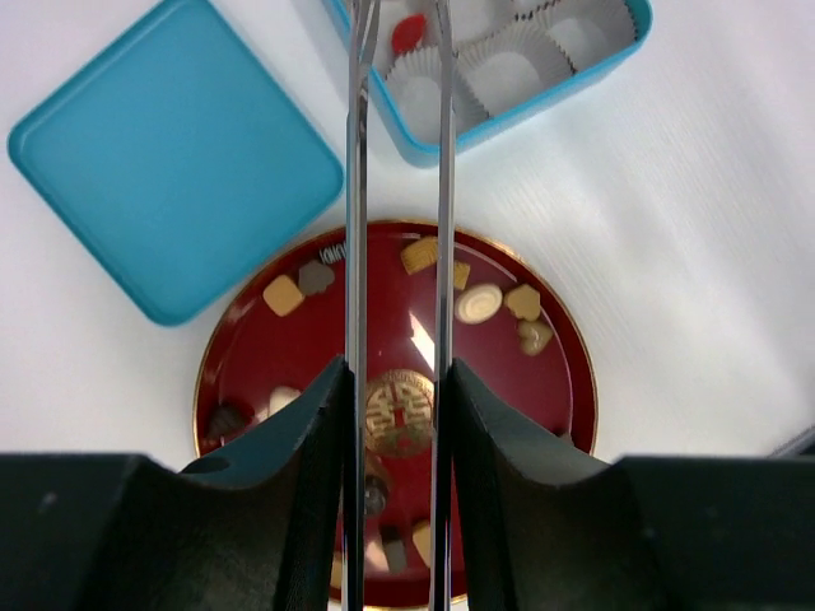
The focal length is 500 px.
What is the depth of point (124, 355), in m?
0.381
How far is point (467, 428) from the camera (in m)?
0.093
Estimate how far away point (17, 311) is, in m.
0.374
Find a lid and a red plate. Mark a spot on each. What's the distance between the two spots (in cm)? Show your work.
Lid: at (171, 153), depth ≈ 37.1 cm
Red plate: at (261, 350), depth ≈ 38.3 cm
Gap across the image ≈ 16.2 cm
Depth gap = 38.3 - 37.1 = 1.2 cm
Distance = sqrt(gap across the image^2 + depth gap^2) = sqrt(16.2^2 + 1.2^2) = 16.2 cm
